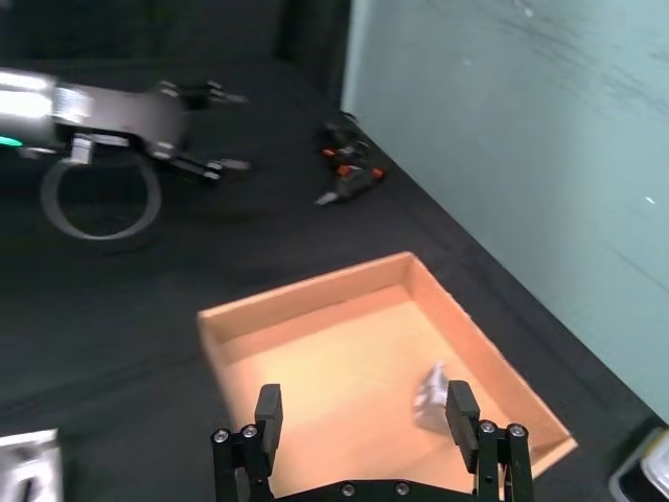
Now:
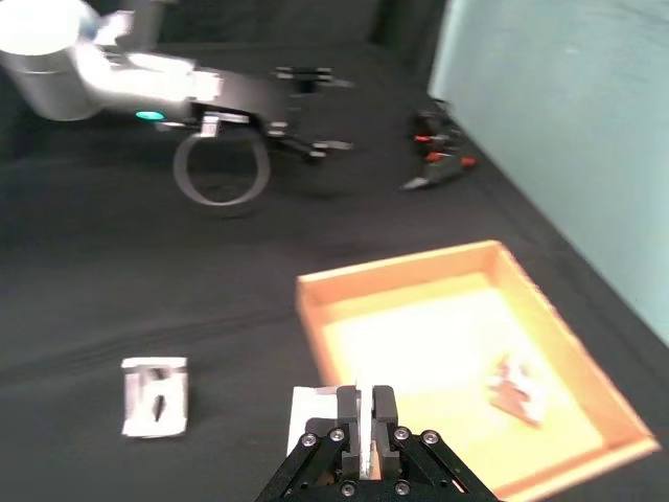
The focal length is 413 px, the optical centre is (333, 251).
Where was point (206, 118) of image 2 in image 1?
[76, 142]
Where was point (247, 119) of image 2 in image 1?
[126, 141]
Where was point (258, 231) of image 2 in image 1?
[154, 264]
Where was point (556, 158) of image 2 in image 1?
[465, 163]
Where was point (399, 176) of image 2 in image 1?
[311, 192]
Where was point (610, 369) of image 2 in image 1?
[530, 370]
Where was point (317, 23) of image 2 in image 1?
[218, 38]
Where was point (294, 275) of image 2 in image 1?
[195, 311]
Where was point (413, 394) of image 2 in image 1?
[335, 429]
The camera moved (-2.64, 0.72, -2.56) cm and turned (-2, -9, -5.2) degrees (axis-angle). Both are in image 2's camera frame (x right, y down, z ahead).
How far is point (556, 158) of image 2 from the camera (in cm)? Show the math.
In image 1: (465, 163)
Lens distortion: small
With the camera's turn undone = (465, 163) rotated by (2, 9, 5.2) degrees = (551, 158)
Parallax in x = 551 - 556 = -5 px, too small to triangulate
Depth by eye ≈ 79.7 cm
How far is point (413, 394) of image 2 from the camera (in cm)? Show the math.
In image 1: (335, 429)
Lens distortion: small
With the camera's turn undone = (335, 429) rotated by (2, 9, 5.2) degrees = (384, 416)
Parallax in x = 384 - 413 = -29 px
Pixels from centre = 384 - 333 = 51 px
Depth = (focal length * move right - pixels from centre * move ahead) / parallax = (413 * (-2.64) - 51 * (-2.56)) / (-29) = (-1090.32 - (-130.56)) / (-29) = -959.76 / (-29) = 33.1 cm
